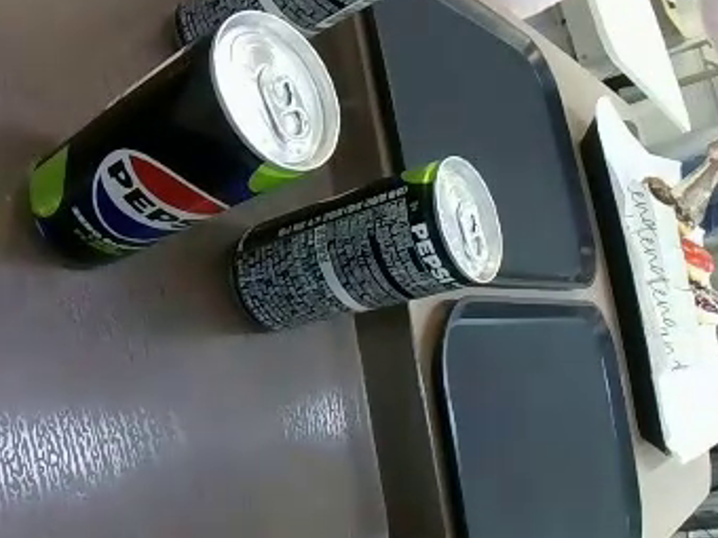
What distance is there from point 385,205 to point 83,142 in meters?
0.115

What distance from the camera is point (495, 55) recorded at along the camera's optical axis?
0.683 meters

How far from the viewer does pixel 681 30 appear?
371.6 centimetres

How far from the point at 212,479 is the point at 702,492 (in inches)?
33.40

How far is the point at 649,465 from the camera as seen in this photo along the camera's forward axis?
77.7cm

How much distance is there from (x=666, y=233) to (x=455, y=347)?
466 millimetres

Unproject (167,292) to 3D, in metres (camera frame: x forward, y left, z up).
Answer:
(0.324, 0.082, -0.009)

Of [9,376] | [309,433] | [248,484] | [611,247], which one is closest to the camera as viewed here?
[9,376]

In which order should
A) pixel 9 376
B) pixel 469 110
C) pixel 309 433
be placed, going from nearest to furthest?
1. pixel 9 376
2. pixel 309 433
3. pixel 469 110

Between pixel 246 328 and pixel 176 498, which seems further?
pixel 246 328

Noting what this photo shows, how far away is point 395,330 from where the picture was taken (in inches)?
16.58

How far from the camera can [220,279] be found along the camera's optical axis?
1.149 ft

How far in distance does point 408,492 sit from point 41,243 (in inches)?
9.28

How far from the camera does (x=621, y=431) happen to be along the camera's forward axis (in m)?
0.709

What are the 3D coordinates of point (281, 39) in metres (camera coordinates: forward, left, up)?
(0.230, 0.024, 0.072)

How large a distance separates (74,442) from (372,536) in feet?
0.595

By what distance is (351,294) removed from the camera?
317 mm

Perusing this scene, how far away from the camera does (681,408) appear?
0.791 m

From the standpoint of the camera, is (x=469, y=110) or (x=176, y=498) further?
(x=469, y=110)

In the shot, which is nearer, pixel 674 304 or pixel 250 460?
pixel 250 460

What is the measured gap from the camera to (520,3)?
2.576ft

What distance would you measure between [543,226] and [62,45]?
1.539 ft

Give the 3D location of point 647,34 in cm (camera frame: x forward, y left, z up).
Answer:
(151.1, -60.8, 51.0)
